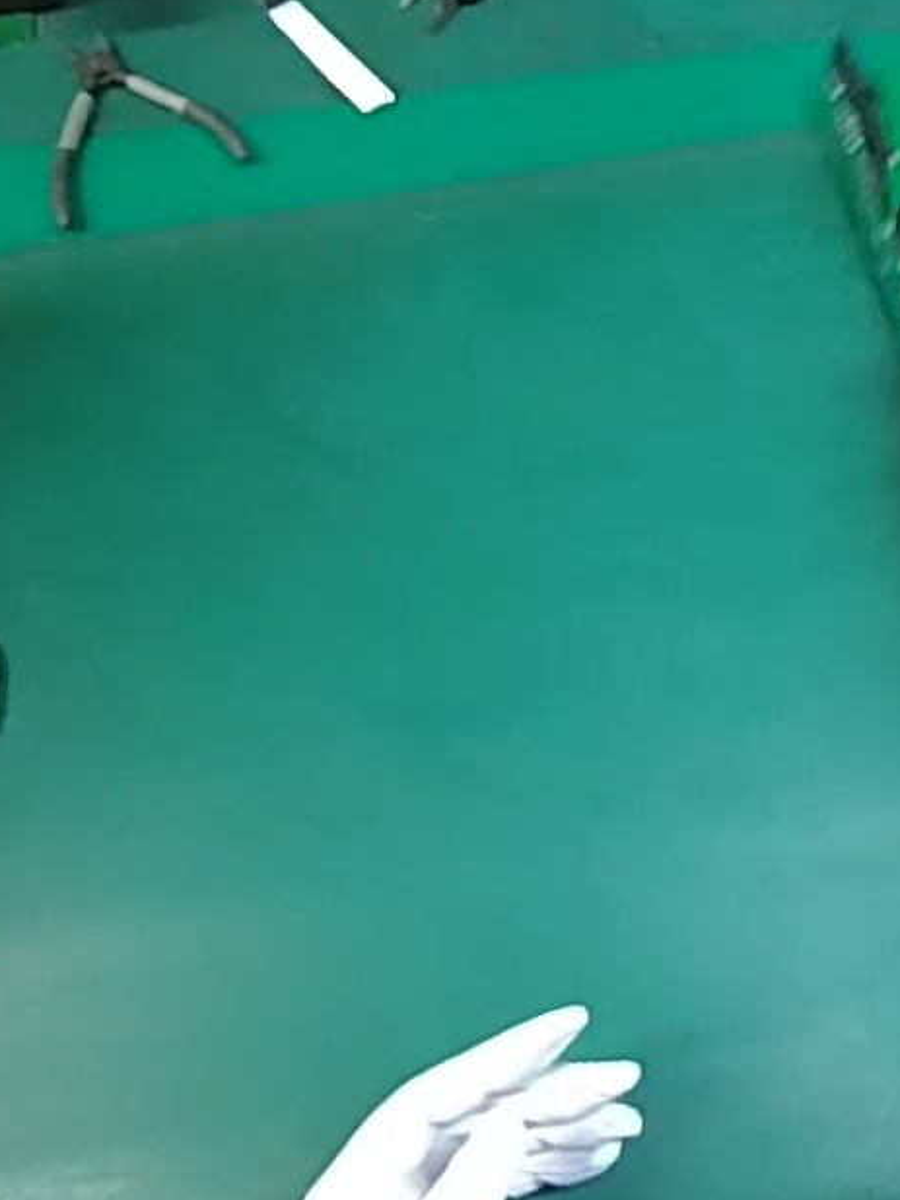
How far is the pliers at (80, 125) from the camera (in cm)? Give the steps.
Opposite edges: (52, 155), (253, 155)
True size across the line of sight: about 11.4 cm
Apparent size = 253 - 52 = 201 px
Focal length: about 1150 px
Depth = focal length * true size / apparent size = 1150 * 11.4 / 201 = 65.2 cm
